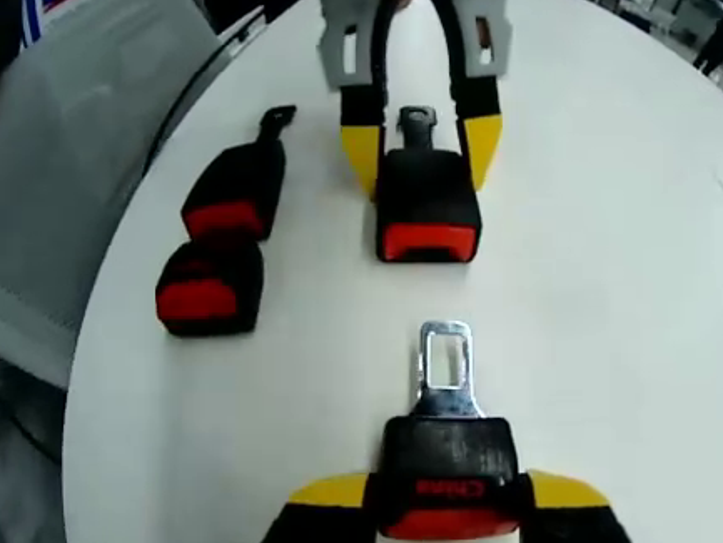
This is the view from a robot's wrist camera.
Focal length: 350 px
I want to know how far the surface at (x=588, y=274) is from the surface at (x=334, y=428). 0.159 meters
Need the farther of the surface at (x=588, y=274) and the surface at (x=334, y=428) from the camera. The surface at (x=588, y=274)
Depth reading at the surface at (x=523, y=161)? 0.231 meters
How far is the surface at (x=151, y=423) from me, looking through this camera? 0.141 meters
The surface at (x=667, y=248) — depth? 0.182 meters
